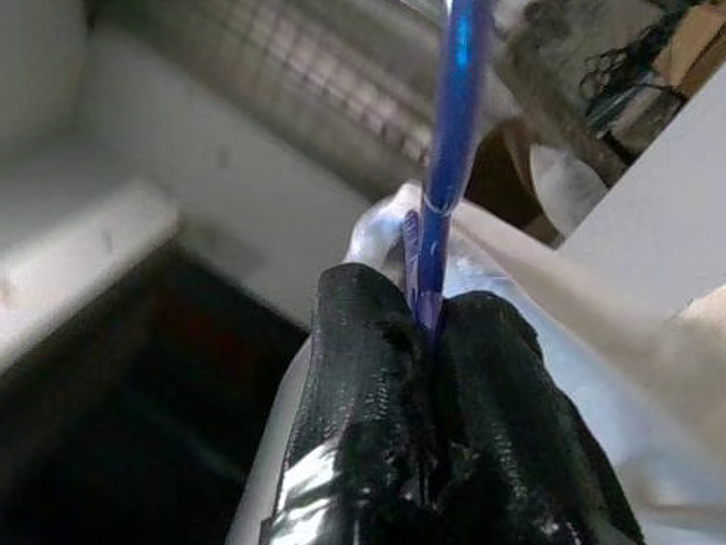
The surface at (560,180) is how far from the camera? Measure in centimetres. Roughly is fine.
It's about 127 centimetres away.
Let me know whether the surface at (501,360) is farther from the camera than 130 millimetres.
No
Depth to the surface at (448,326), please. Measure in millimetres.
Roughly 80 millimetres from the viewpoint.
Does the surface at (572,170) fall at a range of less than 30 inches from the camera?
No
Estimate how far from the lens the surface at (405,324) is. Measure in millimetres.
75 millimetres or so.
